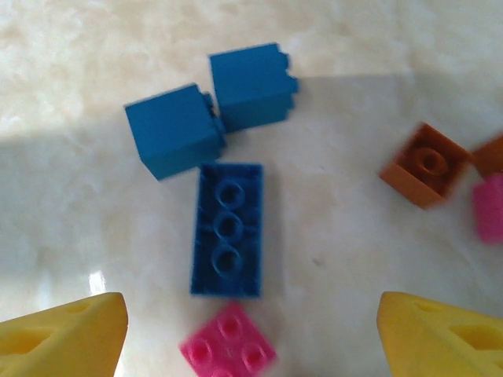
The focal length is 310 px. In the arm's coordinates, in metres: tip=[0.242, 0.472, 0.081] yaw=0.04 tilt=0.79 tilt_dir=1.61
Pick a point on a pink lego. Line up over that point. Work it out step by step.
Pink lego: at (229, 349)
Spot straight below the gripper: (252, 305)
Offset right in the picture ≈ -0.010 m
Offset up in the picture ≈ -0.017 m
Picture right, in the arm's axes = (cos(yaw), sin(yaw)) = (cos(0.04), sin(0.04)) = (0.999, 0.040)
Picture up, in the arm's axes = (-sin(yaw), cos(yaw)) = (-0.040, 0.999)
Move = offset right × picture right + offset up × picture up = -0.010 × (0.999, 0.040) + (-0.017) × (-0.040, 0.999) = (-0.009, -0.017) m
New position = tip + move = (0.242, 0.472) + (-0.009, -0.017) = (0.233, 0.455) m
Length of the move = √((-0.009)² + (-0.017)²) = 0.019 m
Lined up already (within 0.02 m)? 0.019 < 0.02, so yes
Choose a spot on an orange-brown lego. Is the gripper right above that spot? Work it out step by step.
Orange-brown lego: at (426, 164)
Spot straight below the gripper: (252, 305)
Offset right in the picture ≈ 0.092 m
Offset up in the picture ≈ 0.069 m
Picture right, in the arm's axes = (cos(yaw), sin(yaw)) = (cos(0.04), sin(0.04)) = (0.999, 0.040)
Picture up, in the arm's axes = (-sin(yaw), cos(yaw)) = (-0.040, 0.999)
Move = offset right × picture right + offset up × picture up = 0.092 × (0.999, 0.040) + 0.069 × (-0.040, 0.999) = (0.089, 0.073) m
New position = tip + move = (0.242, 0.472) + (0.089, 0.073) = (0.331, 0.545) m
Length of the move = √(0.089² + 0.073²) = 0.115 m
Lined up (within 0.02 m)? 0.115 ≥ 0.02, so no
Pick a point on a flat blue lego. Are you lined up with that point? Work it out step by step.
Flat blue lego: at (229, 229)
Spot straight below the gripper: (252, 305)
Offset right in the picture ≈ -0.012 m
Offset up in the picture ≈ 0.035 m
Picture right, in the arm's axes = (cos(yaw), sin(yaw)) = (cos(0.04), sin(0.04)) = (0.999, 0.040)
Picture up, in the arm's axes = (-sin(yaw), cos(yaw)) = (-0.040, 0.999)
Move = offset right × picture right + offset up × picture up = -0.012 × (0.999, 0.040) + 0.035 × (-0.040, 0.999) = (-0.013, 0.034) m
New position = tip + move = (0.242, 0.472) + (-0.013, 0.034) = (0.229, 0.506) m
Length of the move = √((-0.013)² + 0.034²) = 0.036 m
Lined up (within 0.02 m)? 0.036 ≥ 0.02, so no
